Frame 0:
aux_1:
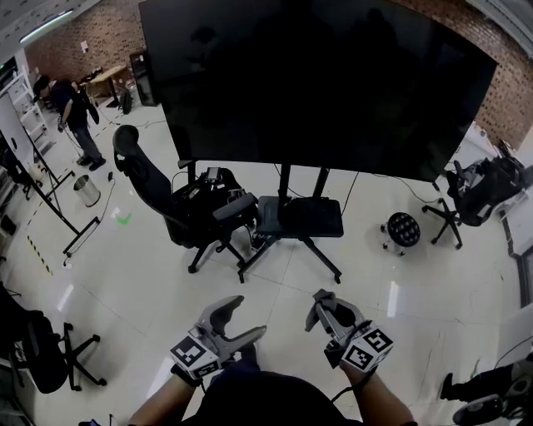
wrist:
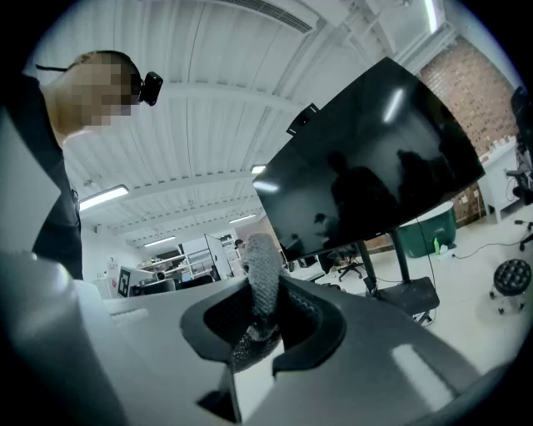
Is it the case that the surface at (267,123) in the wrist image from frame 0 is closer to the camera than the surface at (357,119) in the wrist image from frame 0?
no
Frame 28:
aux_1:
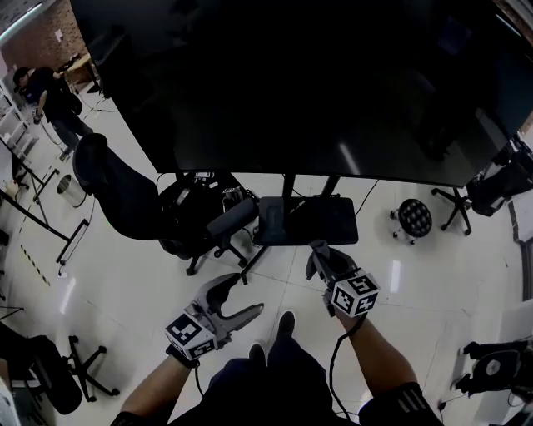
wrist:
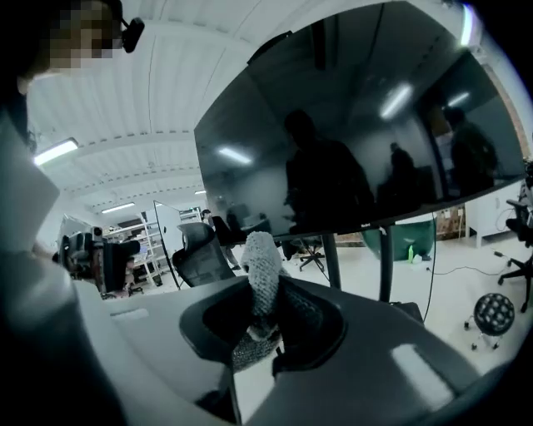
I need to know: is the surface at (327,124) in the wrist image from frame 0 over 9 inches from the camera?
yes
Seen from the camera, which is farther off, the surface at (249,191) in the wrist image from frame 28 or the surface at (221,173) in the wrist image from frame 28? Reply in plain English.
Depth comparison of the surface at (249,191) in the wrist image from frame 28 and the surface at (221,173) in the wrist image from frame 28: the farther is the surface at (221,173) in the wrist image from frame 28.
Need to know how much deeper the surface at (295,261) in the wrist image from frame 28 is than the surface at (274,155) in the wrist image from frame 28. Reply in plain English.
Relative to the surface at (274,155) in the wrist image from frame 28, the surface at (295,261) in the wrist image from frame 28 is further back by 81.0 inches.
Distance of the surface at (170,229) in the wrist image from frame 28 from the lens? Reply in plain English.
The camera sees the surface at (170,229) in the wrist image from frame 28 at a depth of 68.2 inches.
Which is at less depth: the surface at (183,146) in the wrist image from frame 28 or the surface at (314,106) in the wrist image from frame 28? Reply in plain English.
Of the surface at (183,146) in the wrist image from frame 28 and the surface at (314,106) in the wrist image from frame 28, the one in front from the camera's view is the surface at (314,106) in the wrist image from frame 28.
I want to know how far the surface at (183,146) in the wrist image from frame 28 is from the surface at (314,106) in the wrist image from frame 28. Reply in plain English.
The estimated distance from the surface at (314,106) in the wrist image from frame 28 to the surface at (183,146) in the wrist image from frame 28 is 114.1 inches.
